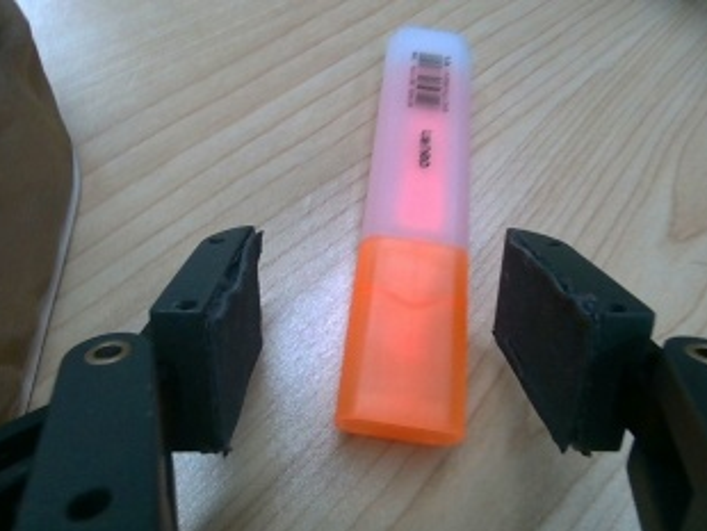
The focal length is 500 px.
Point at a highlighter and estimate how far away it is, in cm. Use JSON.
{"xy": [404, 363], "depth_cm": 9.3}
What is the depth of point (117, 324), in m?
0.11
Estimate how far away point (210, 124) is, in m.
0.14
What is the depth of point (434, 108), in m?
0.13
